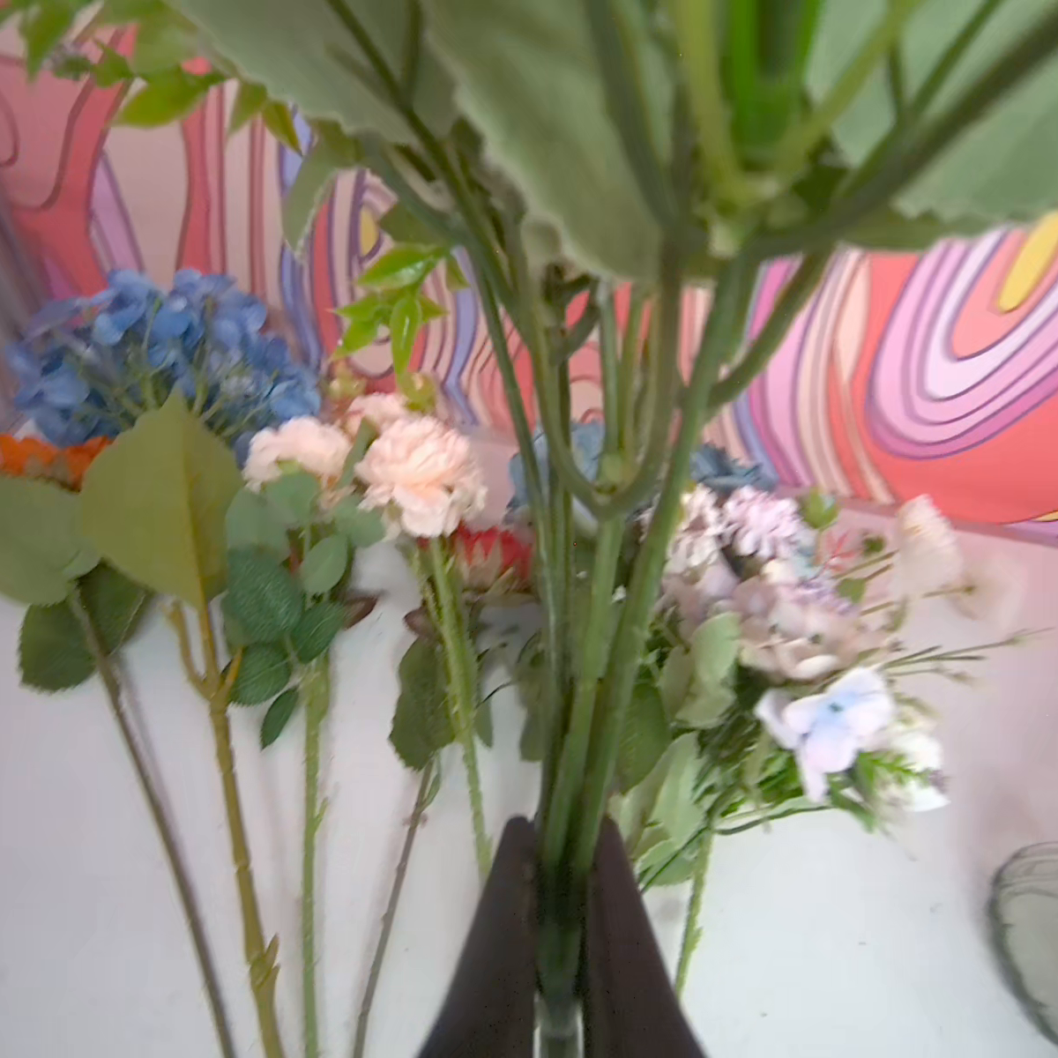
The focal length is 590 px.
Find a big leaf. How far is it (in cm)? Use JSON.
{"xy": [163, 479], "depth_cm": 34.2}
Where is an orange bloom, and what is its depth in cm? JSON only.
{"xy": [22, 457], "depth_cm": 33.3}
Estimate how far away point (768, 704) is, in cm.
22.9
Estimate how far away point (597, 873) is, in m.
0.07
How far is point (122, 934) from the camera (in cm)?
26.6
